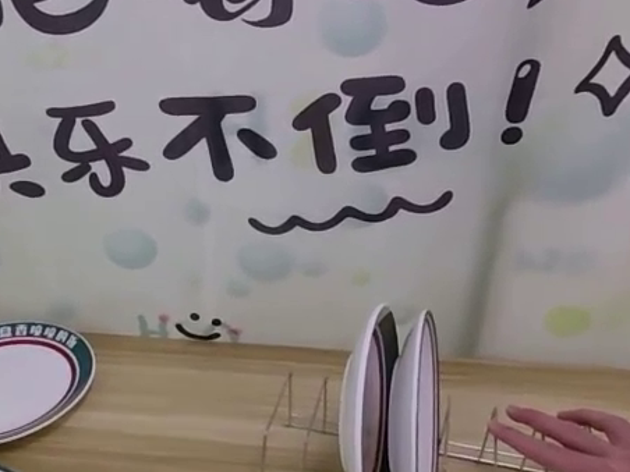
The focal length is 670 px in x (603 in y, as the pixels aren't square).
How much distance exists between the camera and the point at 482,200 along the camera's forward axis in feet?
2.186

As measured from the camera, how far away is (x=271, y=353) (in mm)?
773

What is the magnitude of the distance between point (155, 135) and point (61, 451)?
0.343 m

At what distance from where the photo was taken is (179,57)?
581mm

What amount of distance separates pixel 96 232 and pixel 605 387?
0.579m

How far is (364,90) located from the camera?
0.583m

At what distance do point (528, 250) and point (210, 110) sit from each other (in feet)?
1.193

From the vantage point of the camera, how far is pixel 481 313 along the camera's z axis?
76.0 cm

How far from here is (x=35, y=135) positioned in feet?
2.023

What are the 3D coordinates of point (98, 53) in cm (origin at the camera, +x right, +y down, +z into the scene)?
(-19.5, -18.2, 57.8)

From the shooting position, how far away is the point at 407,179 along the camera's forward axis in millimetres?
638

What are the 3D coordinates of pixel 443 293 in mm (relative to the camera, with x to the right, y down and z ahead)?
(138, 68, 739)

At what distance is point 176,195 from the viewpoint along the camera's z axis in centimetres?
67.4

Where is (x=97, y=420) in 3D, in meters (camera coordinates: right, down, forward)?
(-0.217, 0.202, 0.656)

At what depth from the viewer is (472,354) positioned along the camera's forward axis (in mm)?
802
